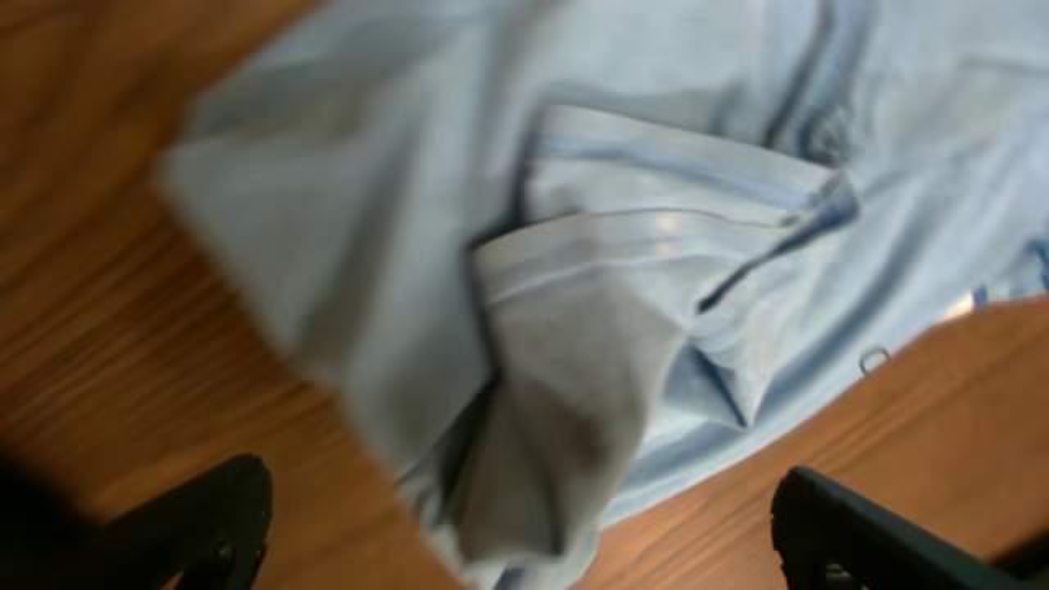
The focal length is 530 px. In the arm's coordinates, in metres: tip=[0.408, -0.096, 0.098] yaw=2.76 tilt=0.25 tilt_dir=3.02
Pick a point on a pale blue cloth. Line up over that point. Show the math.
Pale blue cloth: at (653, 202)
Spot straight below the gripper: (460, 298)
Offset right in the image ≈ 0.065 m
Offset up in the image ≈ 0.029 m
Image right, in the arm's axes = (cos(yaw), sin(yaw)) = (cos(2.76), sin(2.76)) = (-0.928, 0.372)
Image up, in the arm's axes = (-sin(yaw), cos(yaw)) = (-0.372, -0.928)
Move = offset right × image right + offset up × image up = 0.065 × (-0.928, 0.372) + 0.029 × (-0.372, -0.928) = (-0.071, -0.003) m
Target = tip + move = (0.408, -0.096) + (-0.071, -0.003) = (0.337, -0.099) m
Distance to move = √((-0.071)² + (-0.003)²) = 0.071 m
Lined up before moving (within 0.02 m)? 0.071 ≥ 0.02, so no
